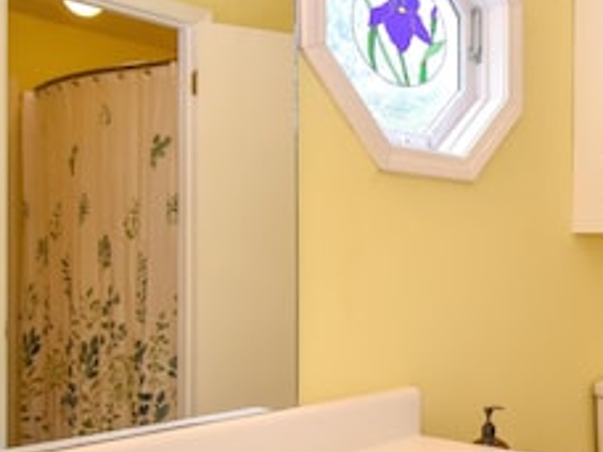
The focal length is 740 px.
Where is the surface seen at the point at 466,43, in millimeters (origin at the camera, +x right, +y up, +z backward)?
(413, 451, -1844)

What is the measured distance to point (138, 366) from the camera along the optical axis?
1.29 metres

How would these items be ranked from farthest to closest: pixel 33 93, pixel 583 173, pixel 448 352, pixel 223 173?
1. pixel 583 173
2. pixel 448 352
3. pixel 223 173
4. pixel 33 93

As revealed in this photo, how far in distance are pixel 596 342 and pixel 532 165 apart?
23.6 inches

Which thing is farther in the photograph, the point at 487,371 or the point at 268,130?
the point at 487,371

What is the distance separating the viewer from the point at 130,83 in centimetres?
131

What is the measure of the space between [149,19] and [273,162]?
30 centimetres

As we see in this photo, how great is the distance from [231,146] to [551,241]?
0.96 metres

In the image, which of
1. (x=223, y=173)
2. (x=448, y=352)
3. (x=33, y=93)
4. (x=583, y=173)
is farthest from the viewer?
(x=583, y=173)

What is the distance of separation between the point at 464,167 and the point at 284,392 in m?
0.66

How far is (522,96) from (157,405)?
1147 millimetres

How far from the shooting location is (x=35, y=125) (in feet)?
3.88

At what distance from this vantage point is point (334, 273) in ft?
4.92

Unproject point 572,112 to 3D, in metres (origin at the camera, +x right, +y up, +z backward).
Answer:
(0.76, 0.33, -2.00)

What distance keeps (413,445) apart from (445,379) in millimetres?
282

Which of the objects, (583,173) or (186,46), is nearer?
(186,46)

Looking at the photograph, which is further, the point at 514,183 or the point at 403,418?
the point at 514,183

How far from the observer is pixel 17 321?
1158mm

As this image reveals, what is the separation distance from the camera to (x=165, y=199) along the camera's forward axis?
1346 mm

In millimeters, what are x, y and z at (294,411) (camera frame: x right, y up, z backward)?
(-5, -329, -1339)

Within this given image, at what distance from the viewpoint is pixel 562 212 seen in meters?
1.97

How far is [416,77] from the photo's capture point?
1738 millimetres

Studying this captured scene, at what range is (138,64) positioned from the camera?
1.33m
